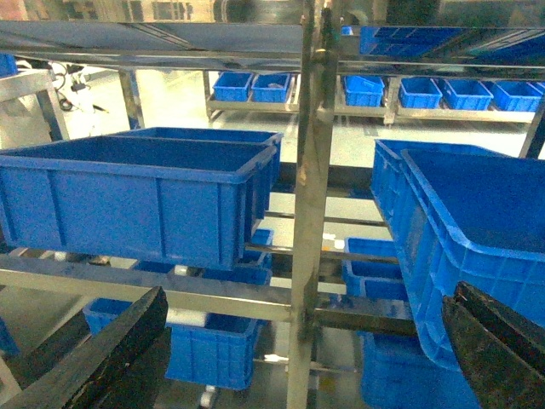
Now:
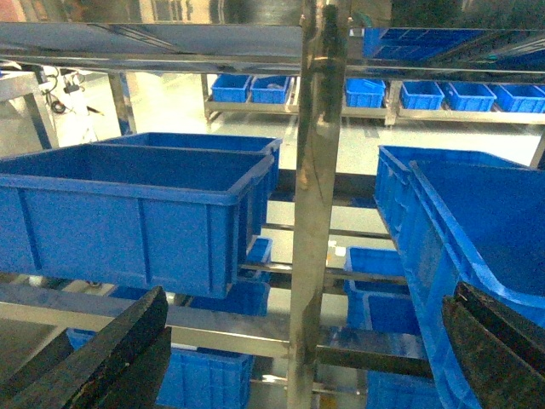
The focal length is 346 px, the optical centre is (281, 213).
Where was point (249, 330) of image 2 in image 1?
[254, 296]
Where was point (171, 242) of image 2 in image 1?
[185, 218]
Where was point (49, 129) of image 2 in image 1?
[61, 125]
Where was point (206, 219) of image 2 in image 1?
[216, 196]
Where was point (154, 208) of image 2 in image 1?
[169, 187]
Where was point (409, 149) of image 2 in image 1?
[403, 142]
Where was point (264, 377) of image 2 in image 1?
[266, 356]
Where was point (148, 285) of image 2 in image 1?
[164, 259]
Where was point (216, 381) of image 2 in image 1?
[222, 355]
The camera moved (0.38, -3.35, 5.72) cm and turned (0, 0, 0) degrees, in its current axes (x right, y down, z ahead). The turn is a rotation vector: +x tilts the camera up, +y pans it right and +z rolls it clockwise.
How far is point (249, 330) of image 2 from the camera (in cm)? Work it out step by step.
In image 1: (254, 296)
Lens distortion: small
With the camera's turn undone = (254, 296) rotated by (0, 0, 0) degrees = (254, 296)
Disparity in y = 296 − 330 = -34 px
Pixels from centre = 296 − 213 = 83 px
Depth = (focal length × move down − pixels from centre × move ahead) / disparity = (346 × (-3.35) − 83 × 5.72) / (-34) = (-1159.1 − 474.76) / (-34) = -1633.86 / (-34) = 48.1 cm
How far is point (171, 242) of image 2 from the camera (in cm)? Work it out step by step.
In image 1: (185, 218)
Lens distortion: small
With the camera's turn undone = (185, 218) rotated by (0, 0, 0) degrees = (185, 218)
Disparity in y = 218 − 242 = -24 px
Pixels from centre = 218 − 213 = 5 px
Depth = (focal length × move down − pixels from centre × move ahead) / disparity = (346 × (-3.35) − 5 × 5.72) / (-24) = (-1159.1 − 28.6) / (-24) = -1187.7 / (-24) = 49.5 cm
